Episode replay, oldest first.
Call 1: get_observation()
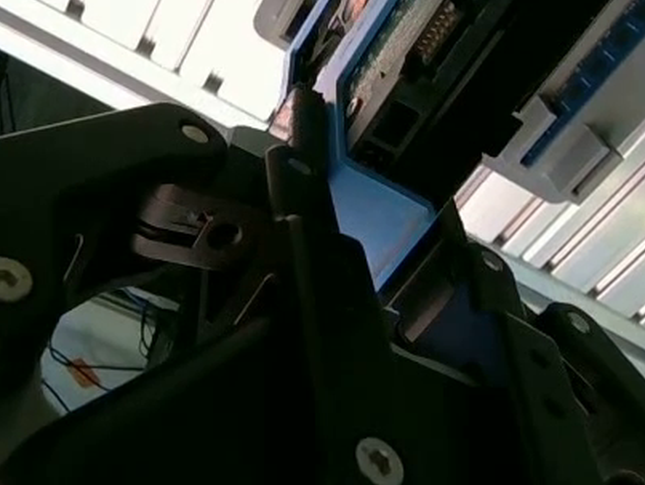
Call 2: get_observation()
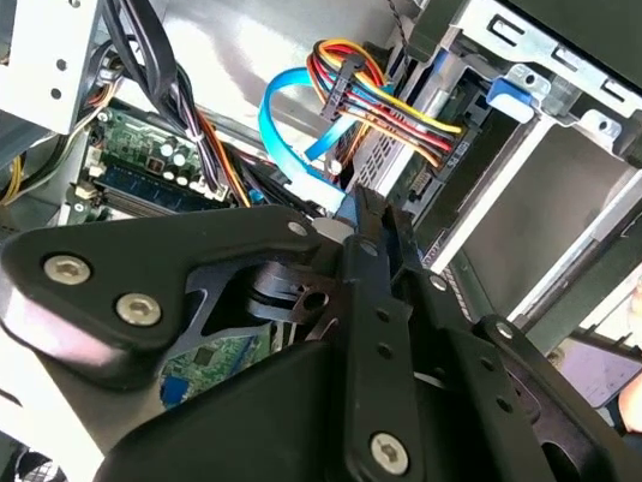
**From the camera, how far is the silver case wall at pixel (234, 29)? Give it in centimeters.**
Around 30 cm.

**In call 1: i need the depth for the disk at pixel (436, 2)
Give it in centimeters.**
About 12 cm from the camera.

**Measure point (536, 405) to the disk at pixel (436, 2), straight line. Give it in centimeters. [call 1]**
About 7 cm.

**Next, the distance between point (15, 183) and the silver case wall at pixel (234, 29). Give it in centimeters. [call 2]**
Roughly 17 cm.

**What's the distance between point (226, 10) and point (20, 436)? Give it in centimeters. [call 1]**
roughly 29 cm

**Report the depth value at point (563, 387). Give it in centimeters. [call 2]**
It's 10 cm away.

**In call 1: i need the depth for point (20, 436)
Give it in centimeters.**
Estimated at 7 cm.

